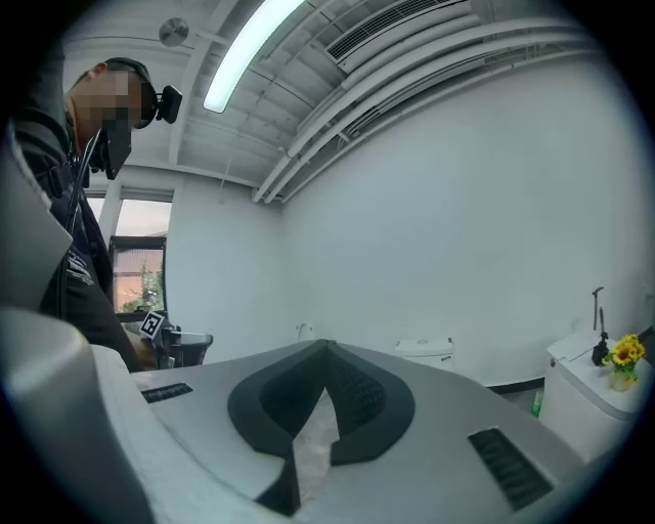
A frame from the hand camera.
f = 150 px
<question>What distance separates the spot at pixel column 299, row 189 from the camera? A rough figure will do. Use a full sentence.</question>
<answer>In this image, the depth of the spot at pixel column 299, row 189 is roughly 2.2 meters.</answer>
<question>Please verify whether the lens is less than 3.6 meters from the spot at pixel column 258, row 225. Yes or no?</question>
<answer>yes</answer>
<question>distance camera the spot at pixel column 248, row 350
A rough figure will do. Use a full sentence.</question>
<answer>The distance between the camera and the spot at pixel column 248, row 350 comes out to 1.7 meters.</answer>
<question>From the camera, how far is the spot at pixel column 428, row 223? A rough figure will do. Use a full sentence.</question>
<answer>Along the camera's viewing axis, the spot at pixel column 428, row 223 is 1.1 meters out.</answer>
<question>In terms of distance from the camera, by what margin does the spot at pixel column 244, row 238 exceed the spot at pixel column 228, row 292? A rough figure will do. Use a full sentence.</question>
<answer>The spot at pixel column 244, row 238 is more remote from the camera than the spot at pixel column 228, row 292 by 0.3 meters.</answer>
